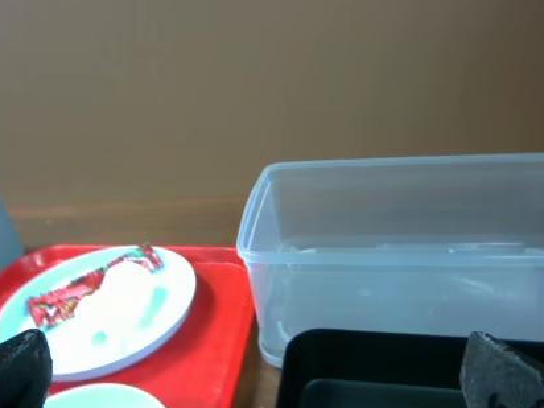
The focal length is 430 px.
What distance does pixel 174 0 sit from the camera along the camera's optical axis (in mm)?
525

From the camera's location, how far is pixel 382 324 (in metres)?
0.31

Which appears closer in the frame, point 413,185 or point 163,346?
point 163,346

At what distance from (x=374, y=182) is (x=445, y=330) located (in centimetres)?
17.2

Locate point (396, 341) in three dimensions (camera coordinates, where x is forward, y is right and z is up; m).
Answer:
(0.302, 0.086, -0.095)

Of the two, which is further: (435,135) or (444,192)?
(435,135)

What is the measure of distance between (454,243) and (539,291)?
0.17 m

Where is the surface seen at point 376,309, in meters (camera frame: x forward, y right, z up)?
(0.305, 0.073, -0.074)

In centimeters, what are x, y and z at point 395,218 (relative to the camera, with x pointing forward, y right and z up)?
(45.0, 12.8, -1.5)

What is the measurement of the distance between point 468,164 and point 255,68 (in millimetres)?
288

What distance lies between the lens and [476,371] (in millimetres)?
92

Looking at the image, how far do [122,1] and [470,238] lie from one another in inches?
19.58

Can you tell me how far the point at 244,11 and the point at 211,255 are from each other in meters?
0.30

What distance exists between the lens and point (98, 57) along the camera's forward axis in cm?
56.5

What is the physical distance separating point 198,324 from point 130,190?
0.33 metres

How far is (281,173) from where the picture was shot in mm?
437

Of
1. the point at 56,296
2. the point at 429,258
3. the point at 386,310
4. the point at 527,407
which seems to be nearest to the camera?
the point at 527,407

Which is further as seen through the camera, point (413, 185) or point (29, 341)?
point (413, 185)

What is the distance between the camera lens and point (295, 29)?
1.738ft

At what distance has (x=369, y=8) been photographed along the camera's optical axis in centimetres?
51.3

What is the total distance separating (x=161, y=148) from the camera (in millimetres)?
618

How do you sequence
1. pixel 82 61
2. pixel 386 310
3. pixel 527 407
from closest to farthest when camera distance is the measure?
pixel 527 407
pixel 386 310
pixel 82 61

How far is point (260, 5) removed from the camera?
0.52m
